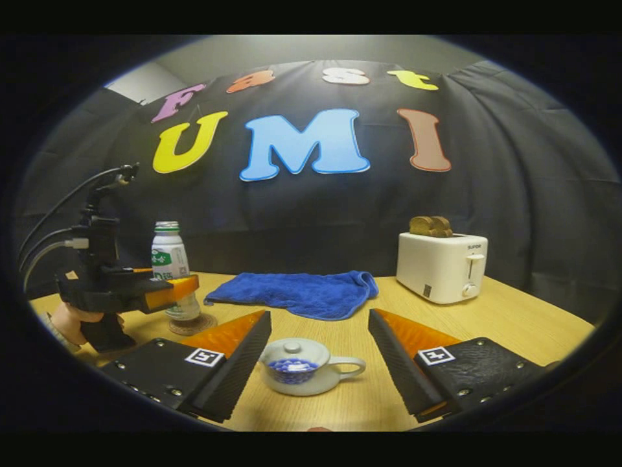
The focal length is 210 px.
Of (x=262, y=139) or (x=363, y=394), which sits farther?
(x=262, y=139)

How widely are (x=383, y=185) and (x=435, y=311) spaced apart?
39.4 cm

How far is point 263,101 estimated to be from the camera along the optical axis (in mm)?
603

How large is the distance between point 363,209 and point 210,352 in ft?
1.842

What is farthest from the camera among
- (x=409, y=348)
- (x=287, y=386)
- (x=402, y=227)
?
(x=402, y=227)

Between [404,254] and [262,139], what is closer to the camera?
[404,254]

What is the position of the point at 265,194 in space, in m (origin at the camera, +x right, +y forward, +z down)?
(-0.131, 0.613, -0.134)

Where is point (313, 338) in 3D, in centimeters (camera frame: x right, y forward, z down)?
(0.6, 27.7, 17.3)

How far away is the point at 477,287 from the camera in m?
0.308

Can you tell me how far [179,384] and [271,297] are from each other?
1.332ft

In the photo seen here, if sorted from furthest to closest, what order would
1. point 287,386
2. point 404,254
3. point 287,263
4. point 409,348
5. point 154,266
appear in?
point 287,263 → point 404,254 → point 154,266 → point 287,386 → point 409,348

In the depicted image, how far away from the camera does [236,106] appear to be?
2.017ft

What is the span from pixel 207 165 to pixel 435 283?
74.6cm

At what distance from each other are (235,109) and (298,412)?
2.898 feet

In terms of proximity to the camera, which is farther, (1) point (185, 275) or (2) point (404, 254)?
(2) point (404, 254)

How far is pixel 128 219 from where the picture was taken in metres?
0.600

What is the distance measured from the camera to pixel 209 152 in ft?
2.050

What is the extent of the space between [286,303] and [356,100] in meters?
0.698

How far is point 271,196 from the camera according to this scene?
0.612 meters

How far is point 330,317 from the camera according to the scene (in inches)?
13.71

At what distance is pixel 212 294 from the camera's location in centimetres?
44.2

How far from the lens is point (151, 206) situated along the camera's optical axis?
0.662m

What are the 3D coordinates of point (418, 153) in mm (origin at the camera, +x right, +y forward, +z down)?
(318, 536, -276)
